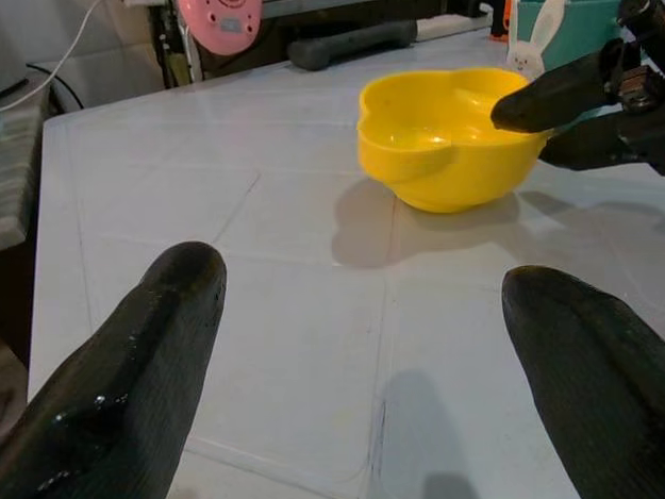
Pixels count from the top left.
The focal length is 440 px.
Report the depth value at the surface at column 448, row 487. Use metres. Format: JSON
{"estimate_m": 0.140}
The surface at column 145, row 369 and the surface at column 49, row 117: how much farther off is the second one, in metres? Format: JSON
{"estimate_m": 0.565}
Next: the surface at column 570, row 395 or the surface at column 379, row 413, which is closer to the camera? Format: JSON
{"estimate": "surface at column 570, row 395"}
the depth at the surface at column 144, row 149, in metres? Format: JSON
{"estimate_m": 0.424}
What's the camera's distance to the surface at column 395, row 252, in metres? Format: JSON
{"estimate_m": 0.247}
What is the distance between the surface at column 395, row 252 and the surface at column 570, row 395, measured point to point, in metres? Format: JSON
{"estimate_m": 0.175}
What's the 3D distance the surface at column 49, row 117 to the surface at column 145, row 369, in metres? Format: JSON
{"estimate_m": 0.714}
